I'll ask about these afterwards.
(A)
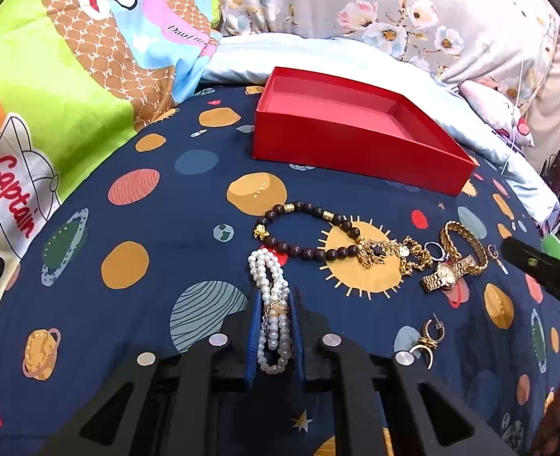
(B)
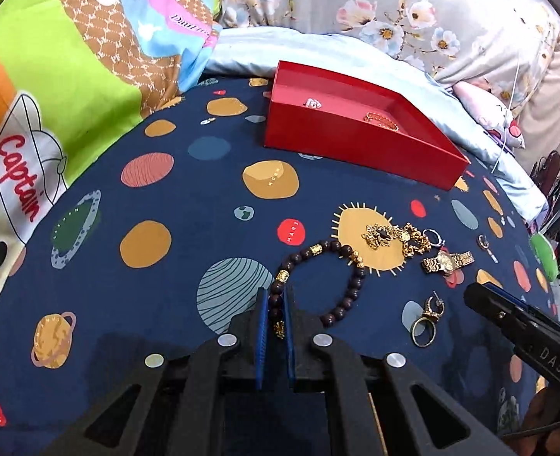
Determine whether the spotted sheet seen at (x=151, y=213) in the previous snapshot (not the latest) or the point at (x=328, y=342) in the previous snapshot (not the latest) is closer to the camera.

The point at (x=328, y=342) in the previous snapshot (not the latest)

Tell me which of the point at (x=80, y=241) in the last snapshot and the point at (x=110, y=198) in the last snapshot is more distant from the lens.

The point at (x=110, y=198) in the last snapshot

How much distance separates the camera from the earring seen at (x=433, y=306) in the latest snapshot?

14.1 centimetres

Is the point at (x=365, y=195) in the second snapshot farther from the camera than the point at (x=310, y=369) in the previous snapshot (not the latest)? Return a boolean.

True

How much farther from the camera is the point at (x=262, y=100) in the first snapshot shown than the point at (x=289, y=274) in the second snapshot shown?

7.4 centimetres

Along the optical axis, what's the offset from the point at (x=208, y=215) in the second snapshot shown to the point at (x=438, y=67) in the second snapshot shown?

66.4 centimetres

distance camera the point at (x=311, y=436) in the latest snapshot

8.2 centimetres

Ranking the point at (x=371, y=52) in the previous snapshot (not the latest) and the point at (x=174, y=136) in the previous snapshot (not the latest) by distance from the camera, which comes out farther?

The point at (x=371, y=52) in the previous snapshot (not the latest)

